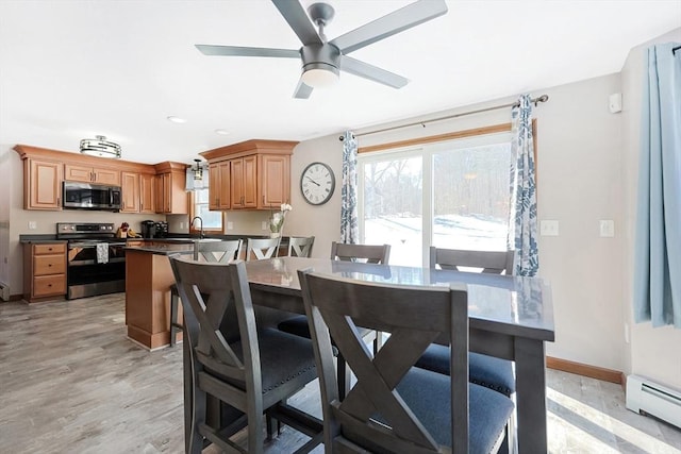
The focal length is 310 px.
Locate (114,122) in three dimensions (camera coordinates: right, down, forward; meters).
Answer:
(-2.51, -1.16, 3.45)

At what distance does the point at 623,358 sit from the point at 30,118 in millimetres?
5832

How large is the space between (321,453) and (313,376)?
23.4 inches

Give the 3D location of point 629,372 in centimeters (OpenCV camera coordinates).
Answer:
(197, 99, 211)

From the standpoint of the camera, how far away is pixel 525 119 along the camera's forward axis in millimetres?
2559

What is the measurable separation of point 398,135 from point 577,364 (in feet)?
8.54

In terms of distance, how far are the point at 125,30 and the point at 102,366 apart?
8.20 ft

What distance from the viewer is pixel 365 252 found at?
219cm

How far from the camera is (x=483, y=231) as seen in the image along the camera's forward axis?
114 inches

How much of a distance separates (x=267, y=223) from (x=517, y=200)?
10.9ft

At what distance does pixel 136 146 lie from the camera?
452 centimetres

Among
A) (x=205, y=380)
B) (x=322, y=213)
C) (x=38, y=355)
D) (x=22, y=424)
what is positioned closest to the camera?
(x=205, y=380)

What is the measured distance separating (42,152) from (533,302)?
21.0 feet

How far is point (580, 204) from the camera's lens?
95.9 inches

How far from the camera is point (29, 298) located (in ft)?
14.6

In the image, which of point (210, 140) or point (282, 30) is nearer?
point (282, 30)

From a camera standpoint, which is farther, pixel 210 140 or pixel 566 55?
pixel 210 140

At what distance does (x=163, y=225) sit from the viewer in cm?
623

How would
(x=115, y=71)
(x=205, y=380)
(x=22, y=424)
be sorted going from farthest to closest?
(x=115, y=71), (x=22, y=424), (x=205, y=380)

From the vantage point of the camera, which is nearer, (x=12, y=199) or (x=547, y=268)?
(x=547, y=268)

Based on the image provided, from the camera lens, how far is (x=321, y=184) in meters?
3.99

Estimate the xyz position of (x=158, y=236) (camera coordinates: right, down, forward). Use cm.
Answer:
(-362, 19, 615)

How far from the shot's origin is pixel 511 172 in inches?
104
